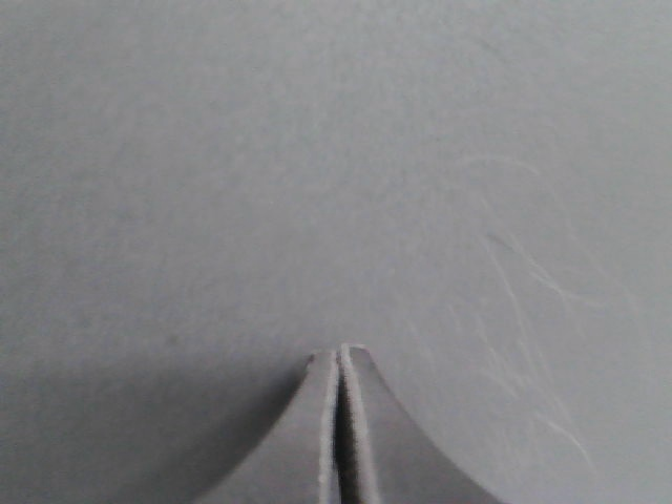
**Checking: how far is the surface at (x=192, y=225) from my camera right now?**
About 110mm.

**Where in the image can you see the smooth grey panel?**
(x=316, y=158)

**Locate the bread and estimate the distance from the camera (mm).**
Bread not visible.

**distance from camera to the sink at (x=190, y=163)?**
Sink not visible.

